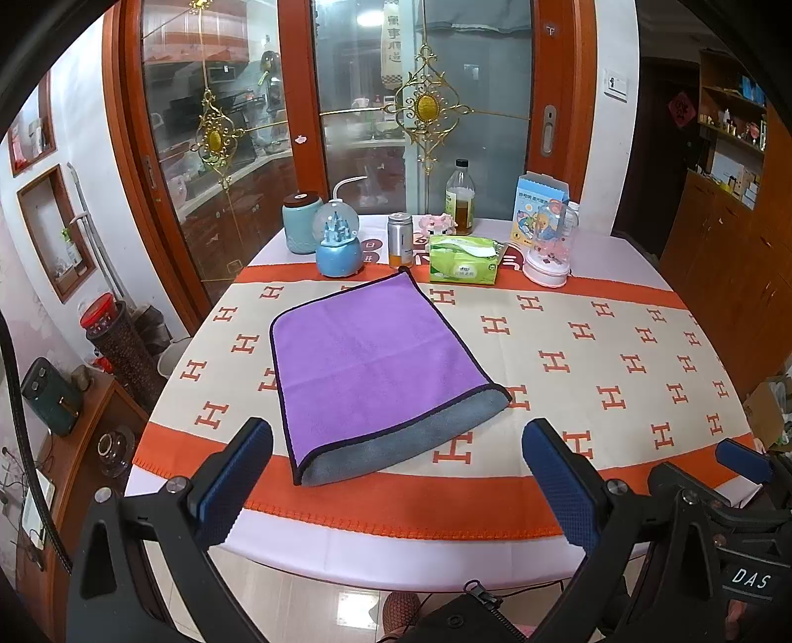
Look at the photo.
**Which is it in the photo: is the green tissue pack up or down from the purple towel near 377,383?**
up

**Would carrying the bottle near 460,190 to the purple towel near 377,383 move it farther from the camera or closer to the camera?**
closer

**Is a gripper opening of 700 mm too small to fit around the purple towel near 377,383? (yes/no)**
No.

